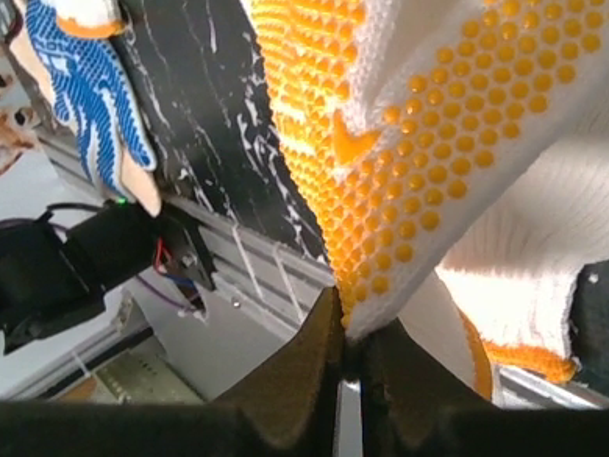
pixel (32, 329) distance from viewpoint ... 18.7 in
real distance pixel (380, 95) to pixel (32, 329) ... 17.2 in
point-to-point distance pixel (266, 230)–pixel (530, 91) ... 11.0 in
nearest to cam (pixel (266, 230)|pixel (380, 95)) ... pixel (380, 95)
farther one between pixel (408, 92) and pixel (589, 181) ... pixel (589, 181)
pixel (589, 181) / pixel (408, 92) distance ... 3.1 in
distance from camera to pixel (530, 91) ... 3.8 in
